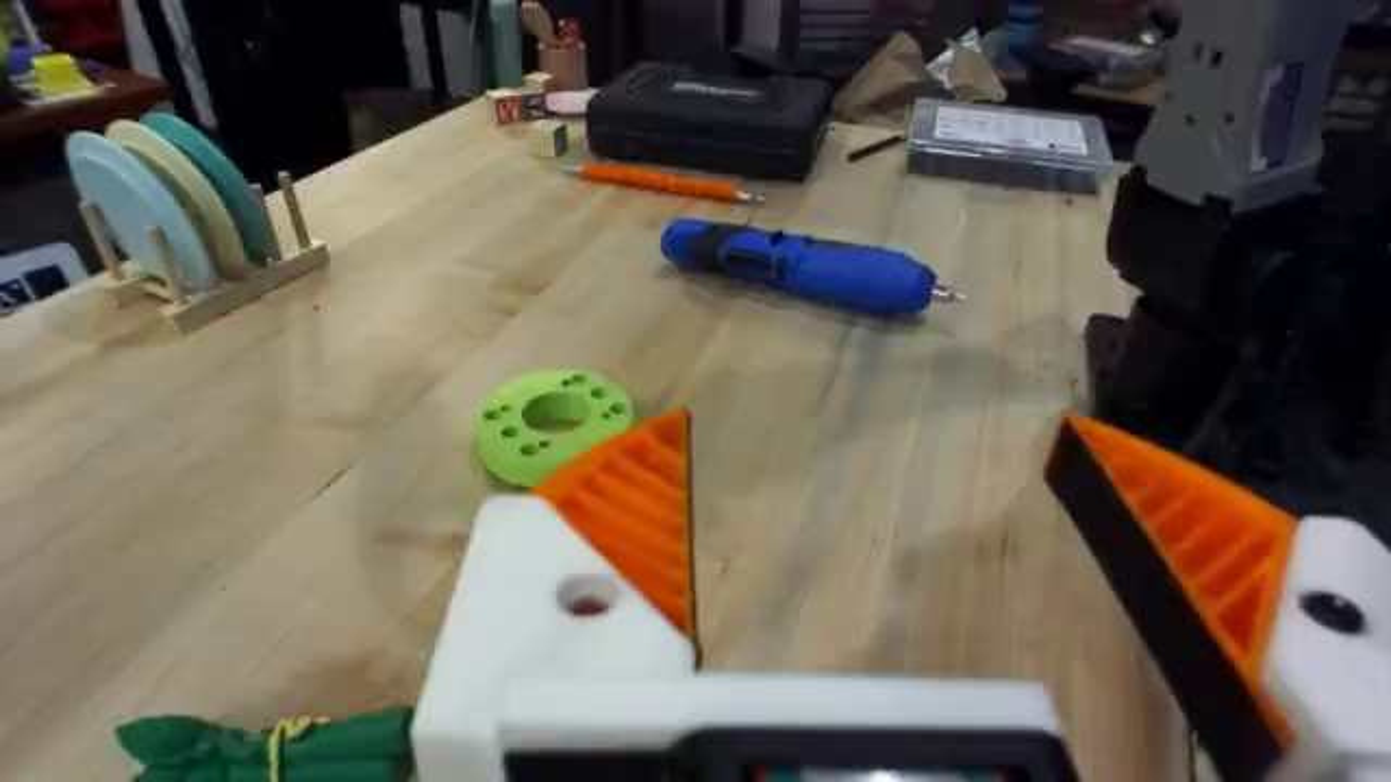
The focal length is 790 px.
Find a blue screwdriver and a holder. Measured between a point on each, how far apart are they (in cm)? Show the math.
Blue screwdriver: at (861, 279), depth ≈ 55.1 cm
Holder: at (190, 311), depth ≈ 53.0 cm
Difference across the image ≈ 45.5 cm
Depth difference = 55.1 - 53.0 = 2.1 cm
Distance = √(difference across the image² + depth difference²) = √(45.5² + 2.1²) = 45.5 cm
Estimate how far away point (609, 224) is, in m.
0.691
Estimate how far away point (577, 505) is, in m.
0.158
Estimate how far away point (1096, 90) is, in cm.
143.7
